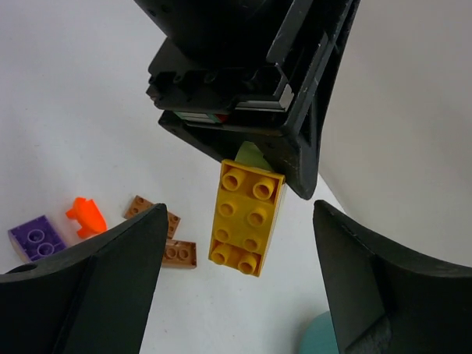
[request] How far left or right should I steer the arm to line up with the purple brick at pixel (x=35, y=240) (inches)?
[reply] 7.8 inches left, more or less.
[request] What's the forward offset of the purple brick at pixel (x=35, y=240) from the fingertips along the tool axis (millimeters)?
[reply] 54 millimeters ahead.
